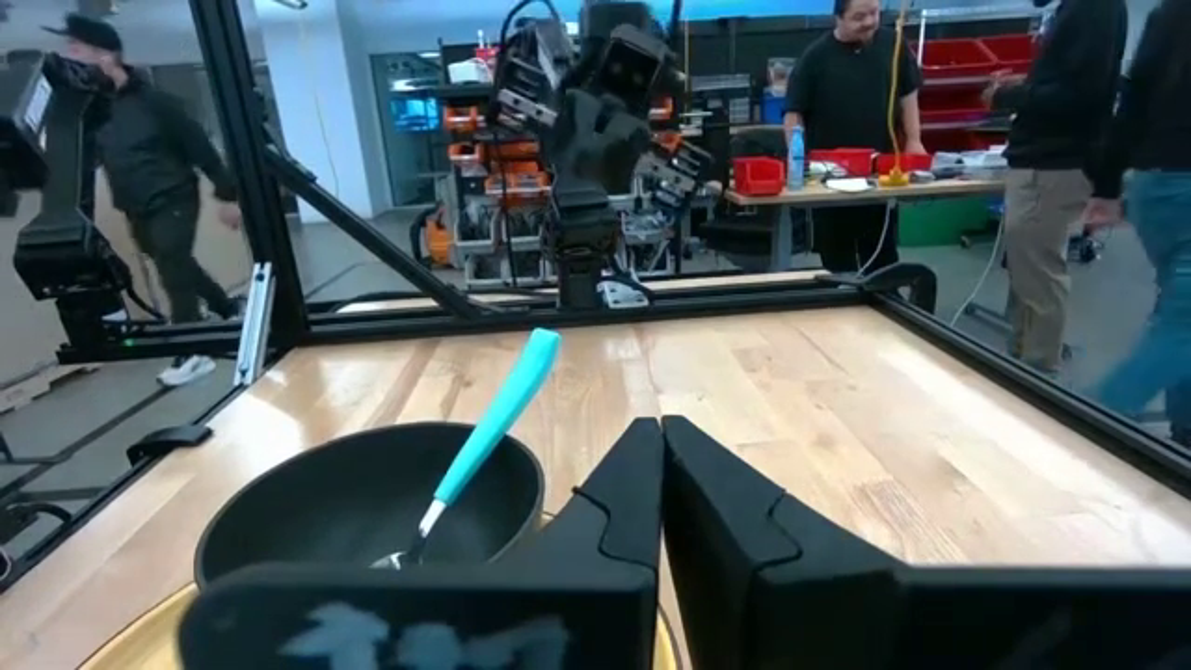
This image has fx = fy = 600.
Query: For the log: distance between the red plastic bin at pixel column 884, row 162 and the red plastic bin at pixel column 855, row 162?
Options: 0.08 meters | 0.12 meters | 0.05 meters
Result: 0.12 meters
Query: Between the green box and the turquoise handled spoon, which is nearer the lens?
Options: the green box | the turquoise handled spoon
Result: the turquoise handled spoon
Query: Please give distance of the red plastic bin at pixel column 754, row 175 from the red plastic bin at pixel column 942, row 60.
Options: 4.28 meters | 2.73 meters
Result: 2.73 meters
